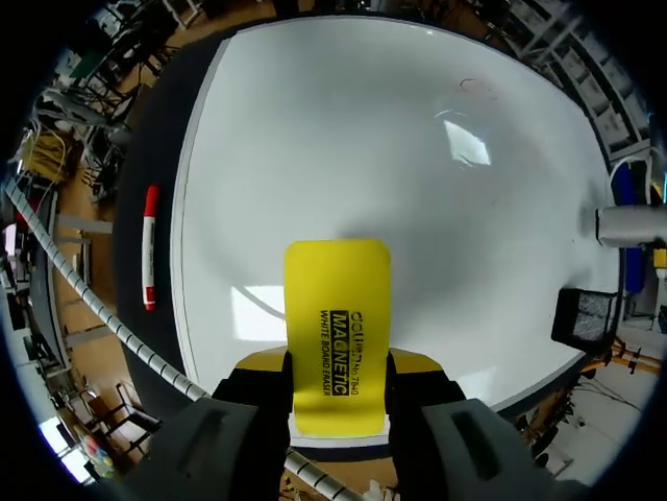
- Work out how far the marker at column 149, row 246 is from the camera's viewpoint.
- It's 178 mm away.
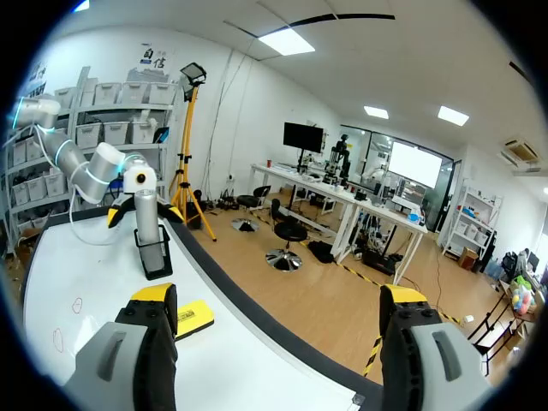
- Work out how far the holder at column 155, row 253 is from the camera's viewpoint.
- It's 311 mm away.
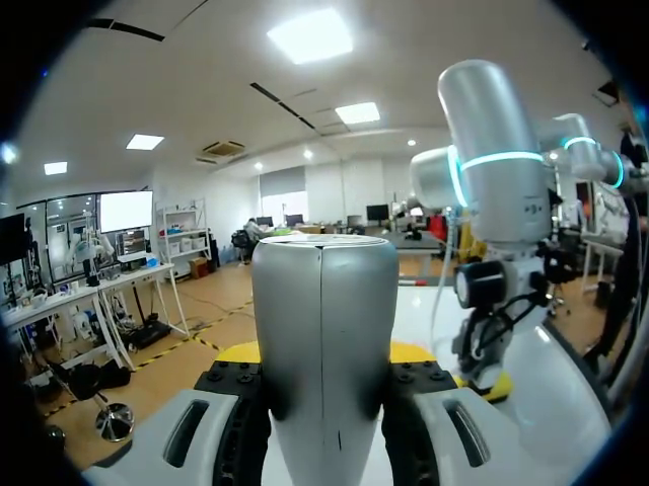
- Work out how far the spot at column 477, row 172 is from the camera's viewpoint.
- It's 150 mm away.
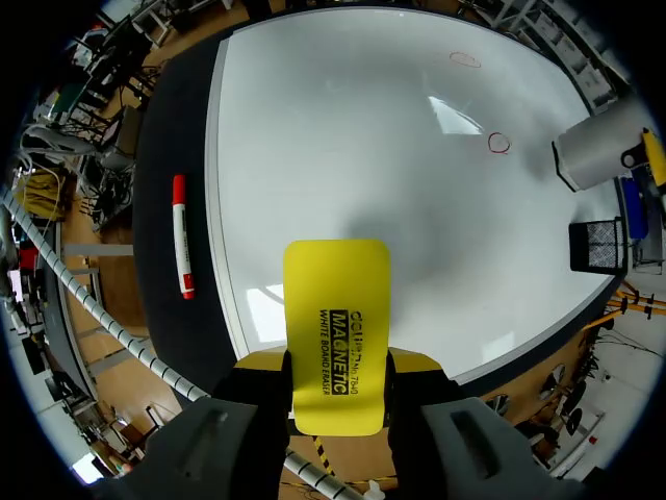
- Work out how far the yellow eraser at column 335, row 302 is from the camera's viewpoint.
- It's 94 mm away.
